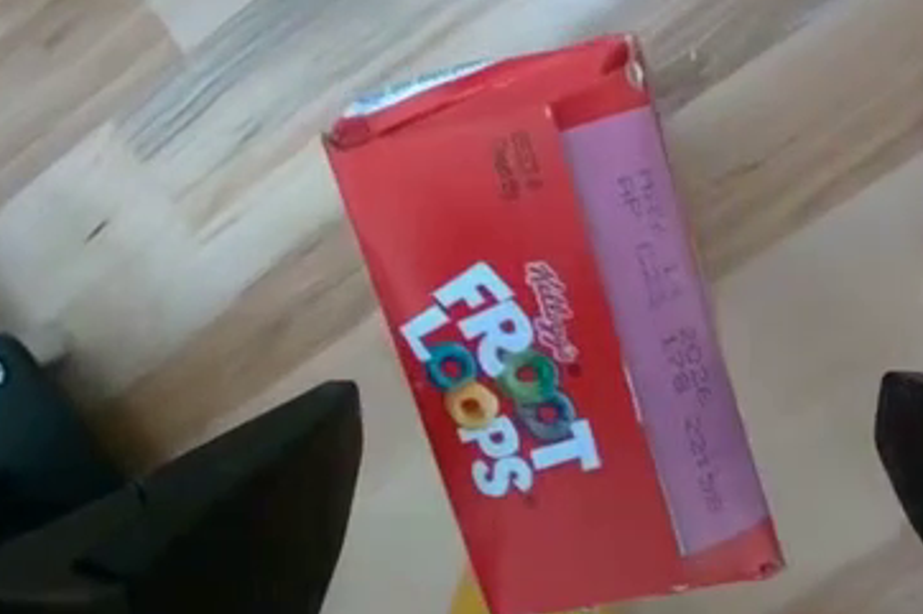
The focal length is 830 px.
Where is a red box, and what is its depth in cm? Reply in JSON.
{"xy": [501, 164], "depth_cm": 9.2}
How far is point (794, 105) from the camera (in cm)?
21.2
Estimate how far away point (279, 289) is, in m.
0.235
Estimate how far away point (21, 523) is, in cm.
23.2
